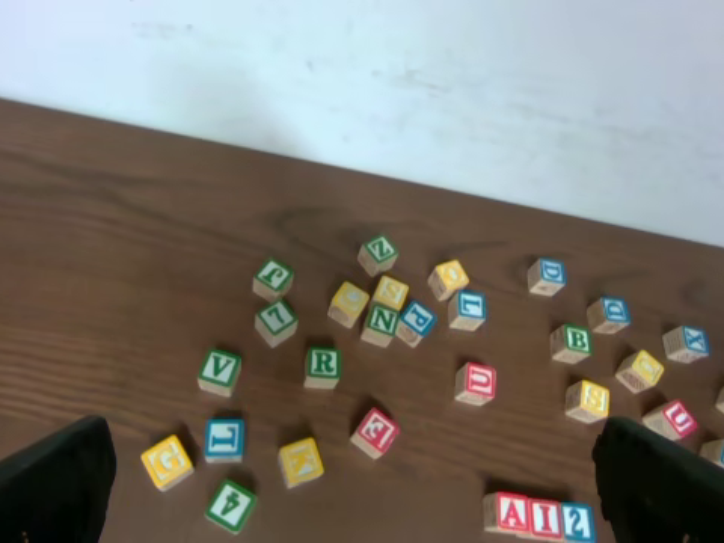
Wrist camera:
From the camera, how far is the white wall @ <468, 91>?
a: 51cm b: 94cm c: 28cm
a: 51cm

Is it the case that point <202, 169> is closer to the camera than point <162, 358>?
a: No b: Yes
a: No

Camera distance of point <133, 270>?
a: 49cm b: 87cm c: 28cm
a: 49cm

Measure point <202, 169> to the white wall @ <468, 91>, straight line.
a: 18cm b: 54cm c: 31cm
c: 31cm

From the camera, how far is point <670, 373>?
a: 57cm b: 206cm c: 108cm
a: 57cm

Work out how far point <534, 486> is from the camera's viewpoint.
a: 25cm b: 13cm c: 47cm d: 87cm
c: 47cm

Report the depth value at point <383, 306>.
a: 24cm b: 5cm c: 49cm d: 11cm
c: 49cm

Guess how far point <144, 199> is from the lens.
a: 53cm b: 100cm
a: 53cm

